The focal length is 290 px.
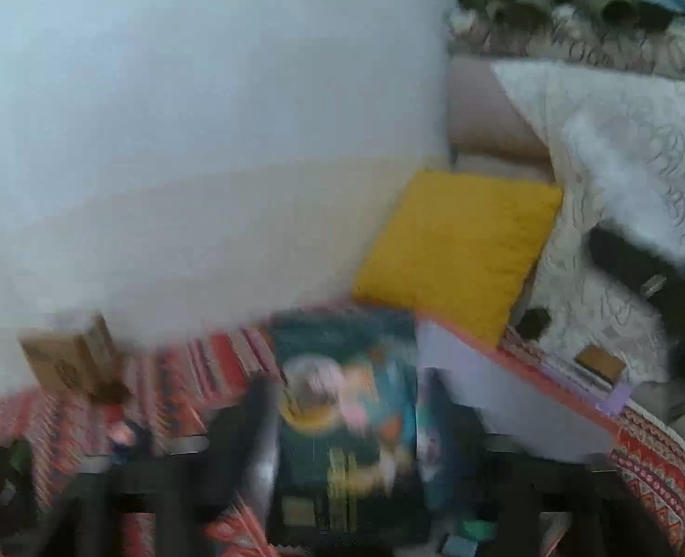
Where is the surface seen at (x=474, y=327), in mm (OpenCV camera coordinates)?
(267, 100, 554)

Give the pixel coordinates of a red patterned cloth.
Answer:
(650, 454)

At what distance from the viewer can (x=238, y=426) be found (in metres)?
0.08

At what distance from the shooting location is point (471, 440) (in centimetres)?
6.8

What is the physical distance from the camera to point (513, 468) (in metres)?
0.05

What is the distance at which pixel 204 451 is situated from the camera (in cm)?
6.5

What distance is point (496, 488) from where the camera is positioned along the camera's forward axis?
50 mm

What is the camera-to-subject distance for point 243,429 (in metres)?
0.08

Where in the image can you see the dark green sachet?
(344, 416)

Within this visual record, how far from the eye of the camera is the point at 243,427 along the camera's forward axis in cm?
7.8

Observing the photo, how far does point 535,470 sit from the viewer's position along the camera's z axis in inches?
1.99

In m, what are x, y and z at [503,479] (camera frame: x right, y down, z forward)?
(0.039, 0.049, 0.052)
